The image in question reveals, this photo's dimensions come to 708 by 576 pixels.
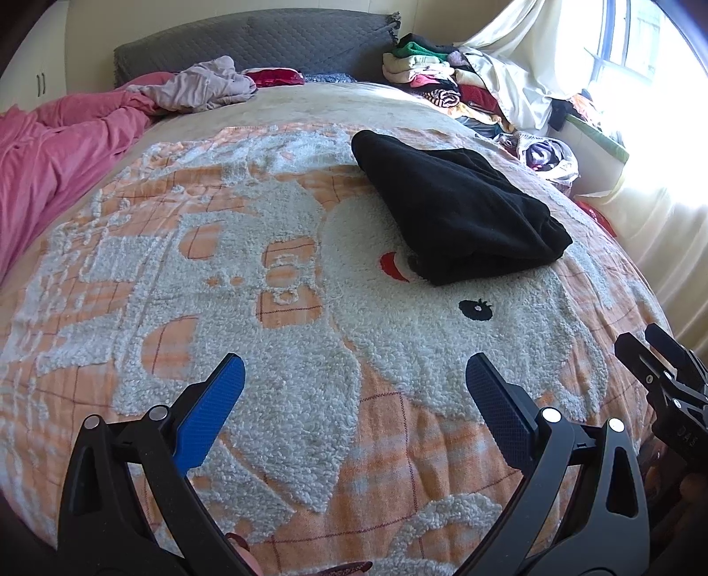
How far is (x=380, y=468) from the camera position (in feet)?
0.392

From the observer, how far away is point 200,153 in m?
0.390

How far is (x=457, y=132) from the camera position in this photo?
0.672 metres

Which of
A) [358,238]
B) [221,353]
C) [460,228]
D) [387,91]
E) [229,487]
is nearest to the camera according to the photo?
[229,487]

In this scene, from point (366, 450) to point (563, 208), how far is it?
0.537m

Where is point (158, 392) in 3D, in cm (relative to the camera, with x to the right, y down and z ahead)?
(-12.1, 6.9, 12.8)

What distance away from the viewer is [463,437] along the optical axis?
0.134 m

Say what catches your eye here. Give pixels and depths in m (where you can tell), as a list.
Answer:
- black garment (455, 208): 0.215 m
- pink duvet (57, 160)

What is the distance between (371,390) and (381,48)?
2.172 meters

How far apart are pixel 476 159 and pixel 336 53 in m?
1.791

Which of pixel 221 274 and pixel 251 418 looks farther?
pixel 221 274

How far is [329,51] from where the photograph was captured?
1379mm

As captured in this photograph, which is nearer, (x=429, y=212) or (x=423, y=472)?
(x=423, y=472)

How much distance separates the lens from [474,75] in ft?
3.994

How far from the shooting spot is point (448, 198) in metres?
0.219

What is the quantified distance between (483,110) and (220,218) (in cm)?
176.2

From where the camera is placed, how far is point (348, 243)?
0.253m

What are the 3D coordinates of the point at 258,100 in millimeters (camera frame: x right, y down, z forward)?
(-376, -719, 858)
